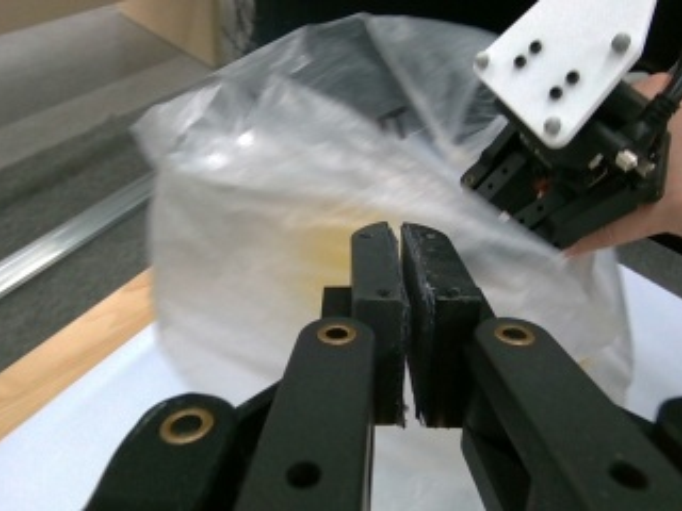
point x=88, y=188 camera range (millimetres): 1333
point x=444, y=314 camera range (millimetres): 78
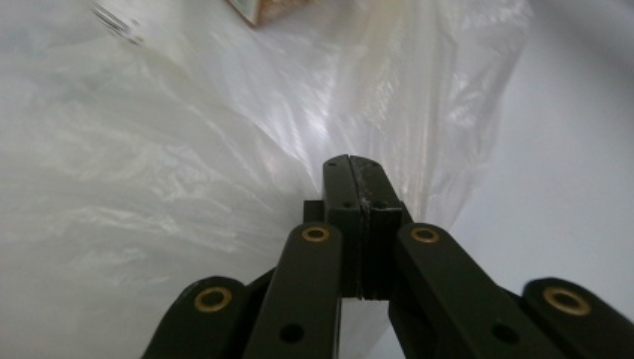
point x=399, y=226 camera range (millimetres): 80
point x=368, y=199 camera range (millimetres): 83
